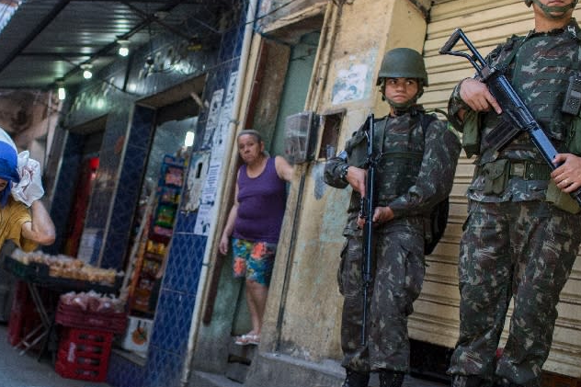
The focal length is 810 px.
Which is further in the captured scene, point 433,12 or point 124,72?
point 124,72

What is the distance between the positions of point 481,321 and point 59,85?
1164 cm

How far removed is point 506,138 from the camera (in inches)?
139

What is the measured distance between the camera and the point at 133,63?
1083cm

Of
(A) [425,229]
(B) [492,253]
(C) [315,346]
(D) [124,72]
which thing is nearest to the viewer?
(B) [492,253]

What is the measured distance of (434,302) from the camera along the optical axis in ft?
16.3

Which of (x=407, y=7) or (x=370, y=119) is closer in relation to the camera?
(x=370, y=119)

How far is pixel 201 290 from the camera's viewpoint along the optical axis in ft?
21.7

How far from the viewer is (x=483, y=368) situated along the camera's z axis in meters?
3.47

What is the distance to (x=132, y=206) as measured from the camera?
10.4 meters

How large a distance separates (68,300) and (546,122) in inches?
227

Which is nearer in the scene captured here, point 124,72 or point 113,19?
point 113,19

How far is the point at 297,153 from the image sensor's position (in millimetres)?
5814

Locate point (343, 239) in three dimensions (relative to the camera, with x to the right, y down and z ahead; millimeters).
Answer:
(348, 306, 5371)

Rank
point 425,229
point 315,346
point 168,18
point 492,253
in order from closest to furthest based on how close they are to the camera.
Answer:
point 492,253, point 425,229, point 315,346, point 168,18

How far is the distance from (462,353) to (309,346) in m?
1.98

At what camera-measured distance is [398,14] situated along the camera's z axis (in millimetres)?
5564

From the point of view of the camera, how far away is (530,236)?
11.2ft

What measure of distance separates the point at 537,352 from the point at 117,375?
5.61 m

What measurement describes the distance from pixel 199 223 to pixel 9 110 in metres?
11.7

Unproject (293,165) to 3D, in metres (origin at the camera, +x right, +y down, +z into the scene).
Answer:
(0.02, -0.21, 5.98)

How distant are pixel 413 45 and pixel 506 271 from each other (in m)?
2.51

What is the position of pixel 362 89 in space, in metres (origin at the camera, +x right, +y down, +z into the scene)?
(0.49, -0.70, 5.57)
